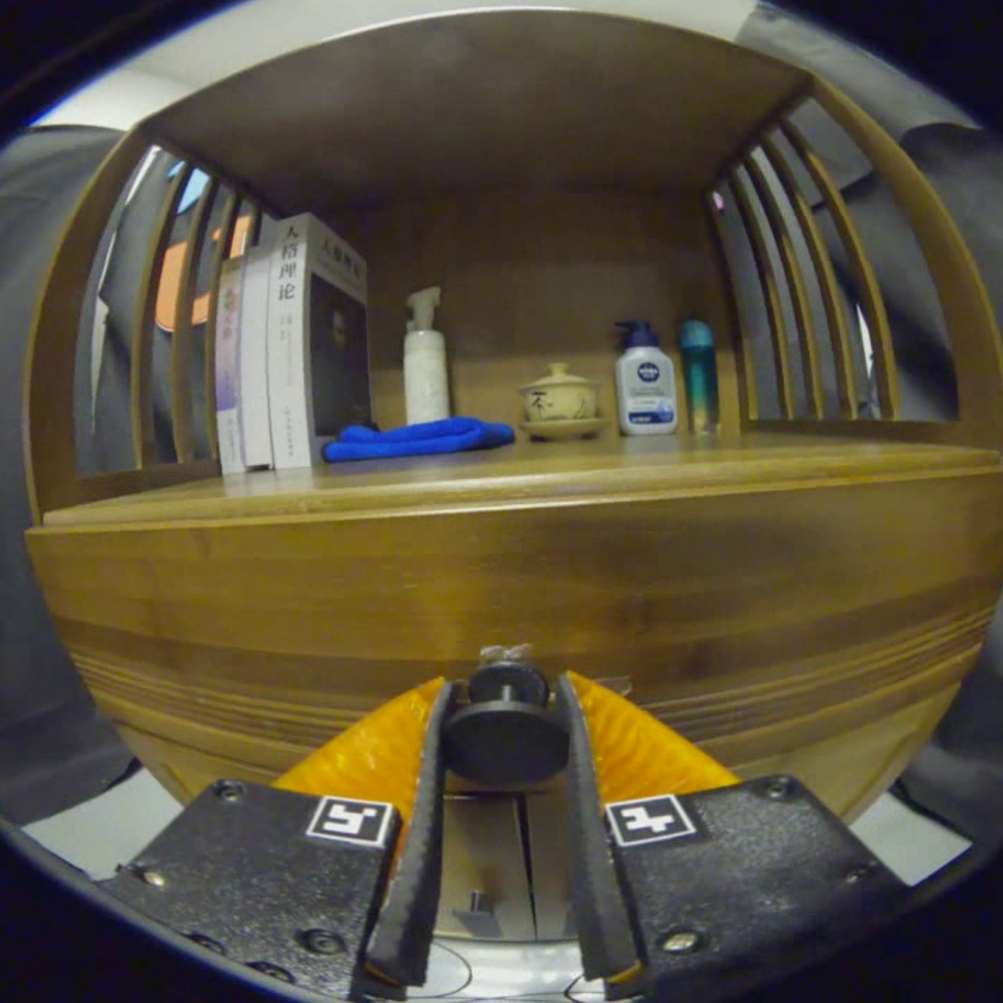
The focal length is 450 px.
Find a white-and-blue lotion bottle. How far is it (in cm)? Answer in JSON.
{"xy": [645, 381], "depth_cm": 43.2}
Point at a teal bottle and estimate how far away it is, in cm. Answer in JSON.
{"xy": [698, 360], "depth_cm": 43.9}
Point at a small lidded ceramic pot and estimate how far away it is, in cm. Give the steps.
Location: (561, 399)
Edge pixels: (522, 403), (598, 398)
Apparent size = √((598 − 522)² + (403 − 398)²) = 76 px
Real size ≈ 7.3 cm
Depth = focal length × real size ÷ apparent size = 450 × 7.3 ÷ 76 = 43.2 cm
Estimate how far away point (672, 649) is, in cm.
14.3
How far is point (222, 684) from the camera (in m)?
0.15
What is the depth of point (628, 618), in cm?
14.2
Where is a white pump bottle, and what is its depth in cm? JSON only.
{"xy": [426, 360], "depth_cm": 42.6}
